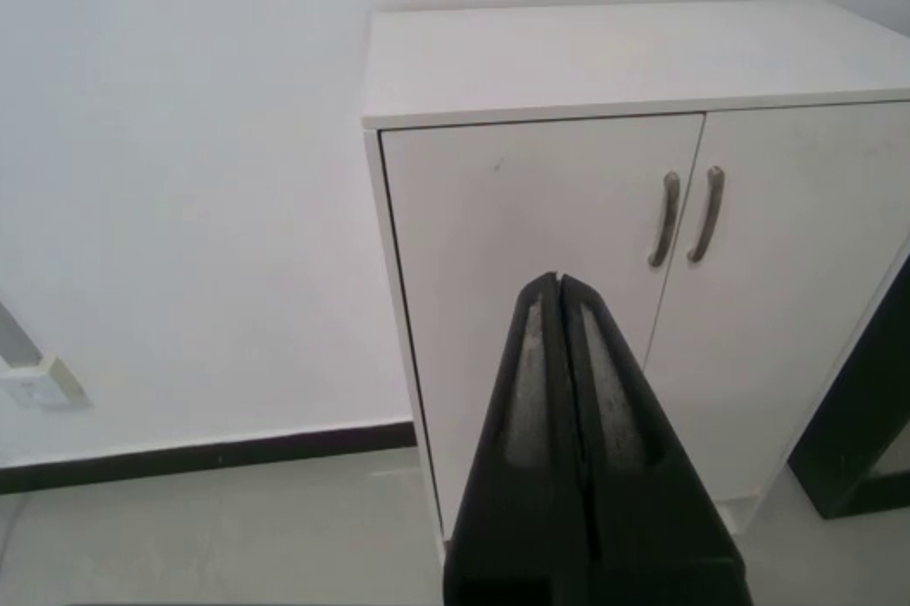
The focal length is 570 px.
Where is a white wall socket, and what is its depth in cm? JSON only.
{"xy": [40, 385], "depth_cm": 76.2}
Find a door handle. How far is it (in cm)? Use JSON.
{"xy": [670, 214], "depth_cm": 43.7}
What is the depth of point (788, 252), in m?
0.495
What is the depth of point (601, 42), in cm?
45.8
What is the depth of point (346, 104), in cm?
59.5
